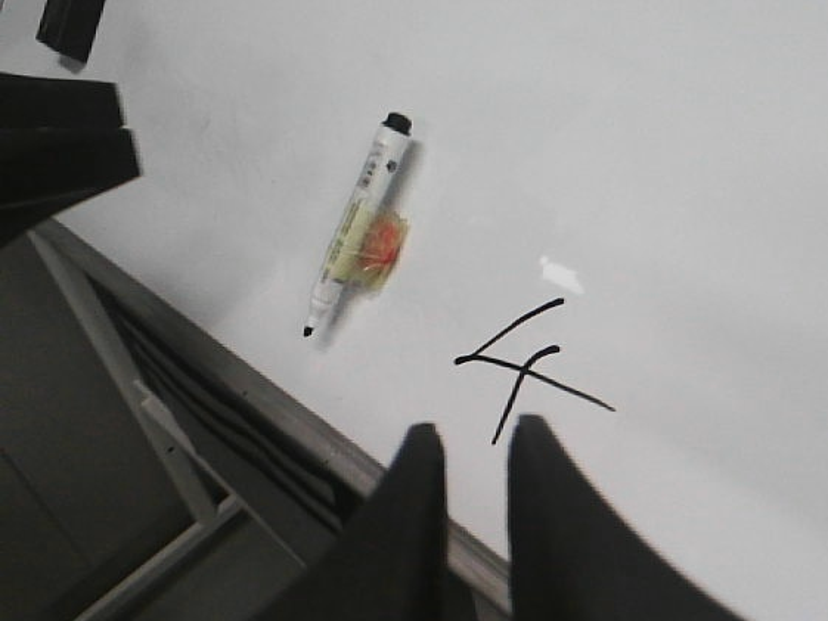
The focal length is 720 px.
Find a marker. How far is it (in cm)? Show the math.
Pixel: (391, 139)
Edges: (312, 332), (402, 115)
Apparent size = √((402 - 312)² + (332 - 115)²) = 235 px
True size ≈ 12.7 cm
Depth = focal length × true size / apparent size = 720 × 12.7 / 235 = 38.9 cm
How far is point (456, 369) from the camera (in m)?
0.36
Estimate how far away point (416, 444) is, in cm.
10.4
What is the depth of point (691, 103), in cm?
29.6
